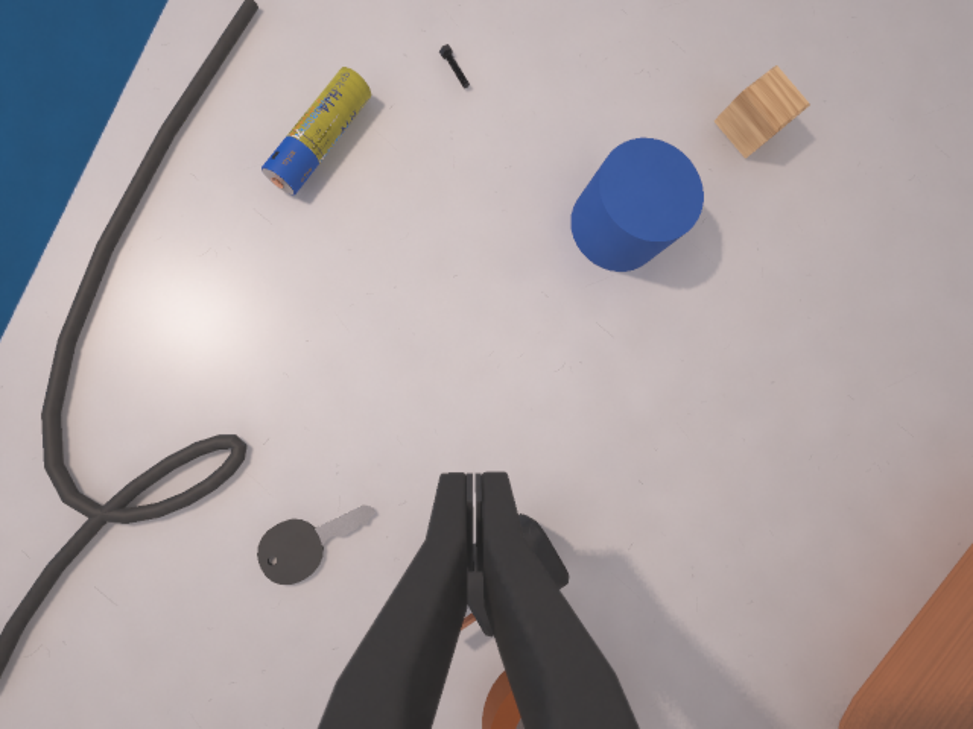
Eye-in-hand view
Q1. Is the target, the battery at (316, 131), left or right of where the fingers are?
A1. left

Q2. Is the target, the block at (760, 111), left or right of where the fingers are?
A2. right

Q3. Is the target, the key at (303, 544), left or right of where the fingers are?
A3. left

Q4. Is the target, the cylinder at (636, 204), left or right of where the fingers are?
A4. right

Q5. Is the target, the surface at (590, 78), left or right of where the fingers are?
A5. right

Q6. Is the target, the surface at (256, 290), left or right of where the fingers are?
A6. left

